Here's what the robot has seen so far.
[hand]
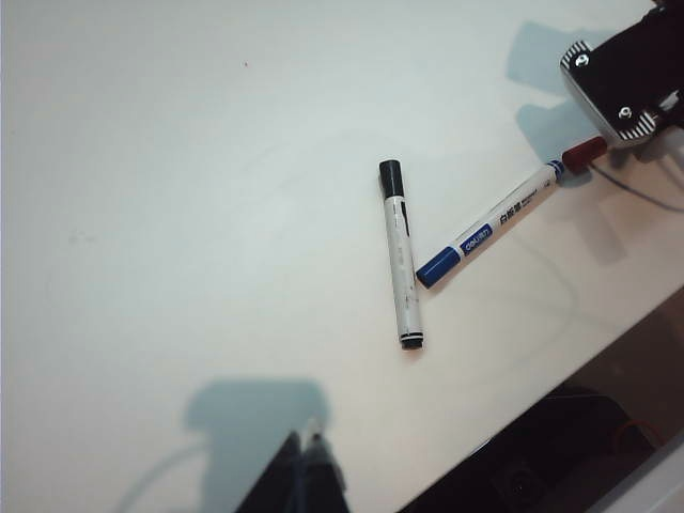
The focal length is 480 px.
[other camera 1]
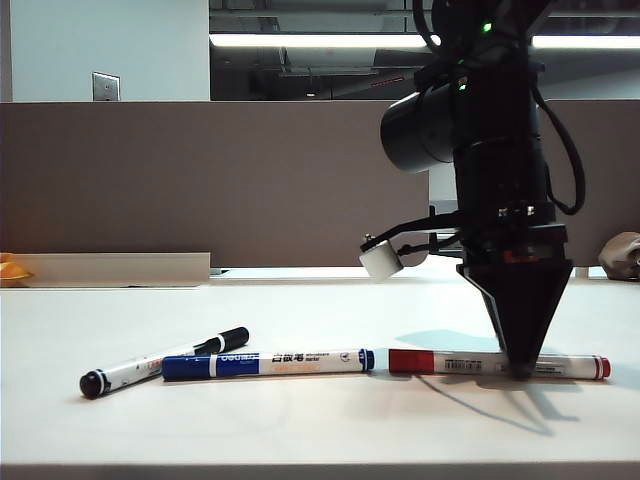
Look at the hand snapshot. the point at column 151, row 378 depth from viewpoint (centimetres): 33
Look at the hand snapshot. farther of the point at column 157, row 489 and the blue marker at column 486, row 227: blue marker at column 486, row 227
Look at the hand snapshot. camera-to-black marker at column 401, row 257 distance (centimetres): 35
